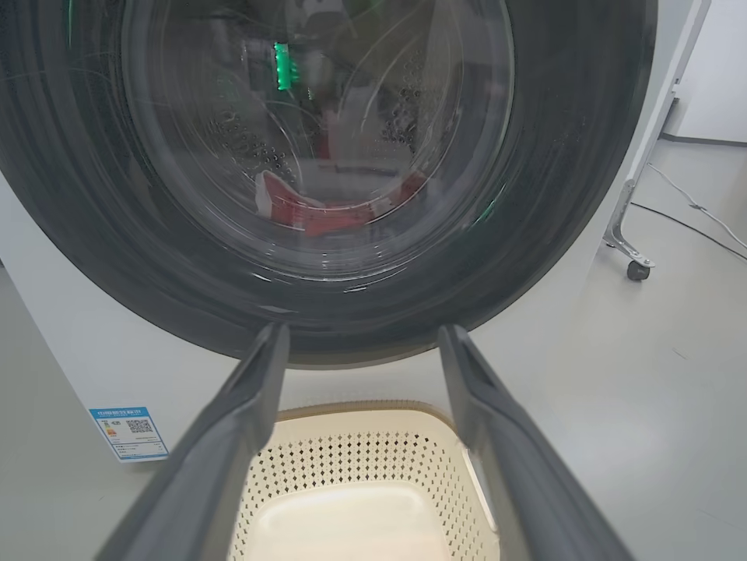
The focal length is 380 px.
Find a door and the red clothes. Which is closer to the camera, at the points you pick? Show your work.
Door: pixel (573, 195), depth ≈ 30.2 cm
Red clothes: pixel (323, 219), depth ≈ 38.9 cm
Comparison: 30.2 < 38.9
Closer: door
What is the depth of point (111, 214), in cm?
28.4
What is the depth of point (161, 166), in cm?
30.4
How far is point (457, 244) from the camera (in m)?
0.337
